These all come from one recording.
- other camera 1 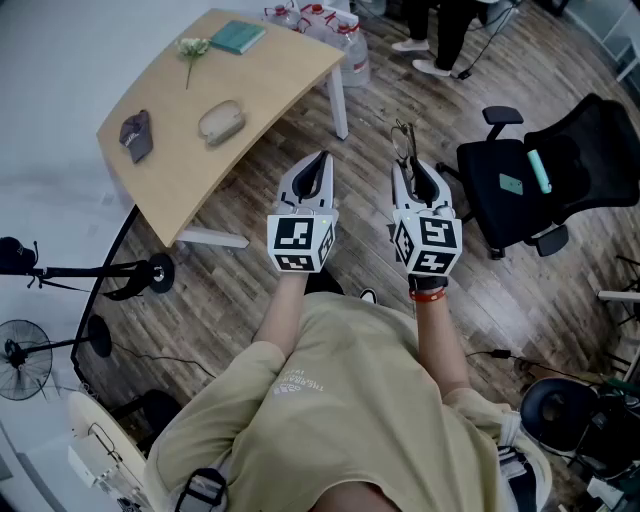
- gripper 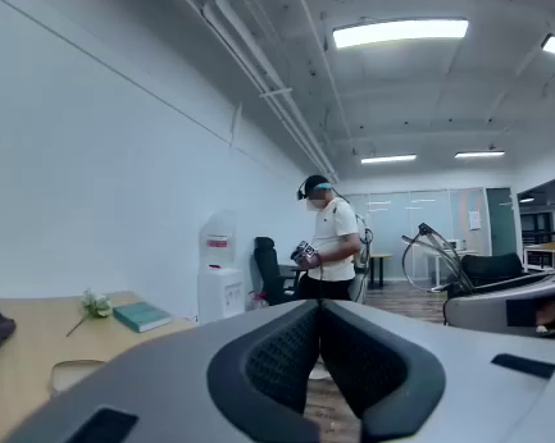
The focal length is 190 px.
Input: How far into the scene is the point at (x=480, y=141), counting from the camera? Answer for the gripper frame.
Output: The depth is 3.02 m.
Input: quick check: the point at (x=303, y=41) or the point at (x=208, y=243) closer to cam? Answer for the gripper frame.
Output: Should be the point at (x=208, y=243).
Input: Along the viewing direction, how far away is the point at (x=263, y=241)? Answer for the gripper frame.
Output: 2.71 m, roughly.
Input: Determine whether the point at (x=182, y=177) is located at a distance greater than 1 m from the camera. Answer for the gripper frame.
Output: yes
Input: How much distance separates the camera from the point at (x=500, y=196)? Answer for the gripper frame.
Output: Somewhere near 2.89 m.
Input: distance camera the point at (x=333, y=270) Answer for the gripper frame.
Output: Looks like 1.43 m.
